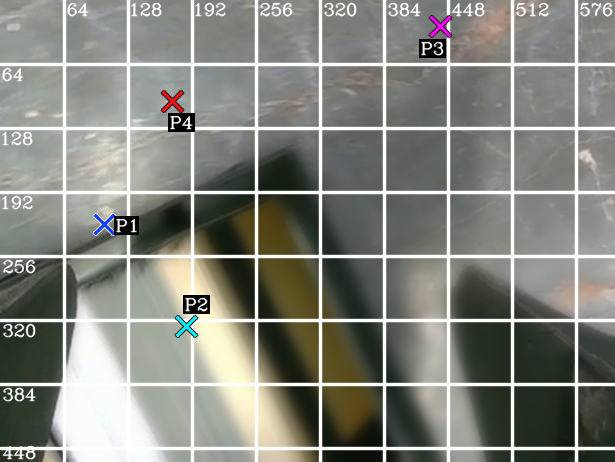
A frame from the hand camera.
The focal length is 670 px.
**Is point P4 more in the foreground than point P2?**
No.

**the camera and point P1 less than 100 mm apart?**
No.

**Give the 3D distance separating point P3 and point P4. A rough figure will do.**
99 mm.

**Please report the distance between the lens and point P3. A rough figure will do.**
232 mm.

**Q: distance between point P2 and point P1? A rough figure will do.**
68 mm.

